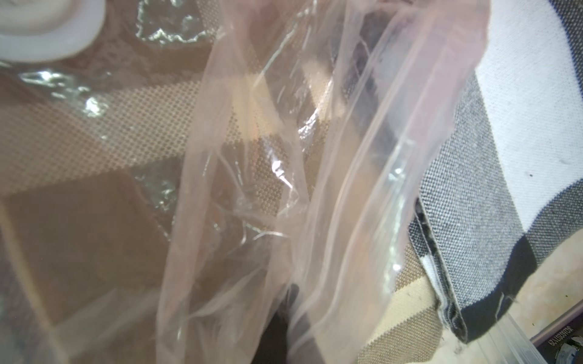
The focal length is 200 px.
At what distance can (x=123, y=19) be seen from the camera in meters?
0.079

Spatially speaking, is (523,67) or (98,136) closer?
(98,136)

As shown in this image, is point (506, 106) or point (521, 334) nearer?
point (506, 106)

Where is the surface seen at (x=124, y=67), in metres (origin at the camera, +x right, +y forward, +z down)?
(-0.065, 0.080, -0.041)

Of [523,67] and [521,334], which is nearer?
[523,67]

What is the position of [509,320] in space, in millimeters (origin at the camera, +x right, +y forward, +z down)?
(215, 198, 129)

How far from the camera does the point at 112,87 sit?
79 millimetres

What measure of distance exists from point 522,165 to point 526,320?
0.170 metres

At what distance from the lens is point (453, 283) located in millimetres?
156

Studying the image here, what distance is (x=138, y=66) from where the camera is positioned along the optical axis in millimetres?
82

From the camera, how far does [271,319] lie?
72 millimetres

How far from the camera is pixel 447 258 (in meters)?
0.149

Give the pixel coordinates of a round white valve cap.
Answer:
(41, 28)

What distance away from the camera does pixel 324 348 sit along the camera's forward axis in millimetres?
152

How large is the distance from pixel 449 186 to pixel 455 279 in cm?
7.3

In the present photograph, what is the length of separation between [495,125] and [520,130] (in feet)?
0.091

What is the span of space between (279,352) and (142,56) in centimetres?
11.1

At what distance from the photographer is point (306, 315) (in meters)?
0.076
